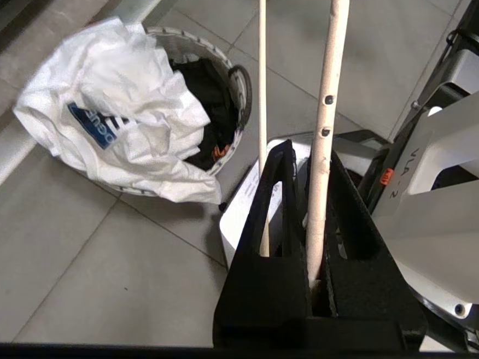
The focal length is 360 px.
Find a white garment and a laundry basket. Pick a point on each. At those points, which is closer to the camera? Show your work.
White garment: pixel (107, 108), depth ≈ 63.7 cm
Laundry basket: pixel (185, 46), depth ≈ 82.1 cm
Comparison: 63.7 < 82.1
Closer to the camera: white garment
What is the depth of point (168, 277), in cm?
103.1
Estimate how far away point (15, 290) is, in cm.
95.4
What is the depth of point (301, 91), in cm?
122.2
